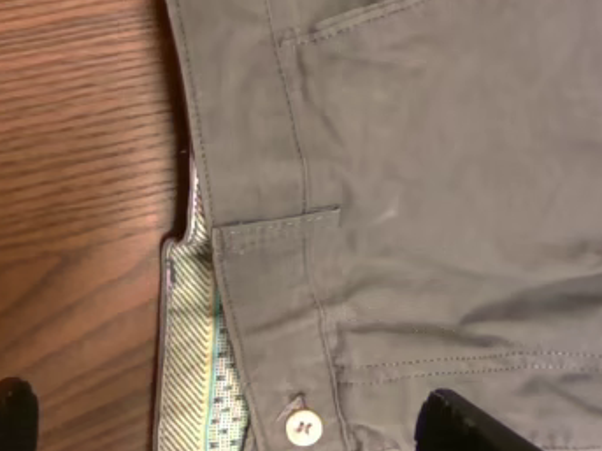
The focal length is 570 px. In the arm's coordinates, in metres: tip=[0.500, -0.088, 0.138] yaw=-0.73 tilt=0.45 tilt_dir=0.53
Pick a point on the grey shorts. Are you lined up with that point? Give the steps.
Grey shorts: pixel (485, 64)
Where the gripper would land: (178, 280)
Gap right in the image ≈ 0.135 m
Gap up in the image ≈ 0.095 m
Image right, in the arm's axes = (cos(yaw), sin(yaw)) = (cos(-0.73), sin(-0.73)) = (0.745, -0.667)
Image up, in the arm's axes = (-sin(yaw), cos(yaw)) = (0.667, 0.745)
Move = gap right × image right + gap up × image up = 0.135 × (0.745, -0.667) + 0.095 × (0.667, 0.745) = (0.164, -0.019) m
New position = tip + move = (0.500, -0.088) + (0.164, -0.019) = (0.664, -0.107) m
Length of the move = √(0.164² + (-0.019)²) = 0.165 m
Lined up (within 0.02 m)? 0.165 ≥ 0.02, so no
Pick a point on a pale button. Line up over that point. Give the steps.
Pale button: pixel (302, 427)
Where the gripper would land: (178, 280)
Gap right in the image ≈ 0.054 m
Gap up in the image ≈ -0.063 m
Image right, in the arm's axes = (cos(yaw), sin(yaw)) = (cos(-0.73), sin(-0.73)) = (0.745, -0.667)
Image up, in the arm's axes = (-sin(yaw), cos(yaw)) = (0.667, 0.745)
Move = gap right × image right + gap up × image up = 0.054 × (0.745, -0.667) + (-0.063) × (0.667, 0.745) = (-0.002, -0.083) m
New position = tip + move = (0.500, -0.088) + (-0.002, -0.083) = (0.498, -0.171) m
Length of the move = √((-0.002)² + (-0.083)²) = 0.083 m
Already lined up (within 0.02 m)? 0.083 ≥ 0.02, so no
